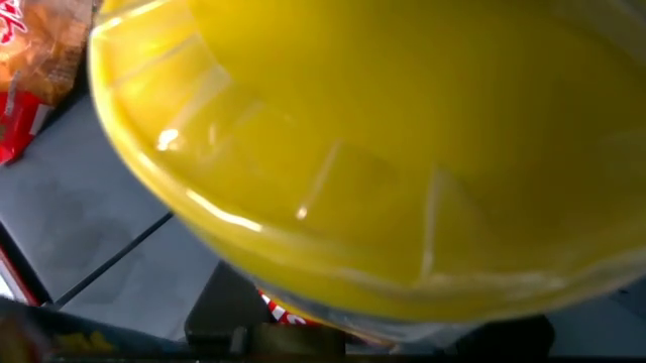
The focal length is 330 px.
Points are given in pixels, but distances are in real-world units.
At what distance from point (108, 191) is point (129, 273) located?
0.086m

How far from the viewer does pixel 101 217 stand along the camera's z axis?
28.4 centimetres

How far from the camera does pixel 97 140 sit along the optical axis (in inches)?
12.89

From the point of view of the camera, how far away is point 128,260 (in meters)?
0.265

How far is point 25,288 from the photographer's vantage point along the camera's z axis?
25.3 centimetres

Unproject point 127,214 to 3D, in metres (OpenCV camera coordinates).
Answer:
(-0.168, 0.027, 0.287)

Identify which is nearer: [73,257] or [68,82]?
[73,257]

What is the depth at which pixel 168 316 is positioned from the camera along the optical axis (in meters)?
0.244

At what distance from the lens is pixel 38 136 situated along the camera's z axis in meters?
0.328

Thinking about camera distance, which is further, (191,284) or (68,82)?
(68,82)

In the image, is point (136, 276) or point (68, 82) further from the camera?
point (68, 82)

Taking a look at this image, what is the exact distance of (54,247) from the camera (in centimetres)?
26.9

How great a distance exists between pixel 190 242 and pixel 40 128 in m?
0.211

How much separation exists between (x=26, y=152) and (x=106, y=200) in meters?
0.105

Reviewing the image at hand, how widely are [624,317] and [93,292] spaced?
1.321 feet

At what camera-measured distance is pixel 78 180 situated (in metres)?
0.302

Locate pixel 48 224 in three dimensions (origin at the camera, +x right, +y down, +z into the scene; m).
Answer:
(-0.229, 0.034, 0.279)

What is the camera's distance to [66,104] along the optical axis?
35.1 centimetres

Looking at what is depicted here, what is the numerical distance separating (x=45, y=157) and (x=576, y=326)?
0.476 meters

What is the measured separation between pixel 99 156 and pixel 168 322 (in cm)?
17.9

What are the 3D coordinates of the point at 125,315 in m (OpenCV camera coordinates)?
(-0.144, 0.097, 0.243)
